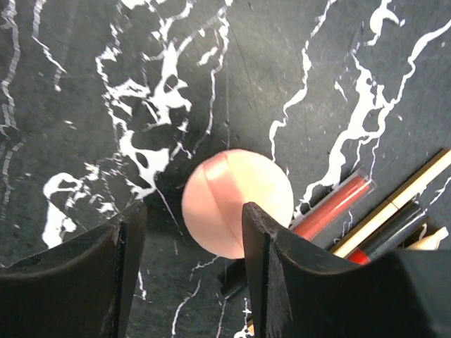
- If the goal is to get the reddish-pink tube farther from the photo's vertical midline, should I tap its right or left side?
- left
- A vertical line sweeps across the photo from left to right. Which does it reach last, the reddish-pink tube or the round peach compact?
- the reddish-pink tube
